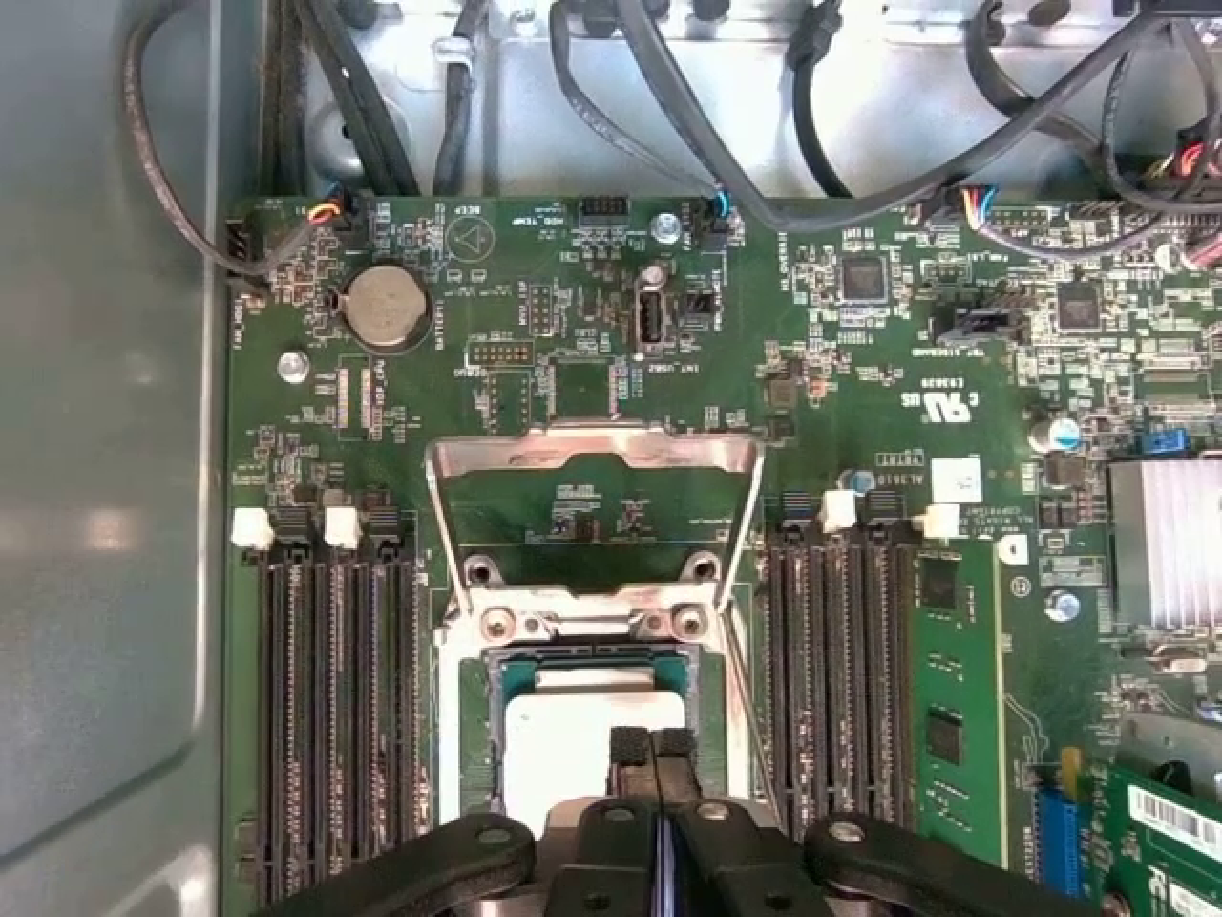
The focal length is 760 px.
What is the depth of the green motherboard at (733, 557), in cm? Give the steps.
True size ≈ 22.5 cm
Opposite edges: (230, 556), (1144, 558)
Size in pixels = √((1144 − 230)² + (558 − 556)²) = 914 px
Distance from the camera = focal length × true size ÷ size in pixels = 760 × 22.5 ÷ 914 = 18.7 cm
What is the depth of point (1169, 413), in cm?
19.9
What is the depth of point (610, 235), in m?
0.196
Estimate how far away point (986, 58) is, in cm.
18.8
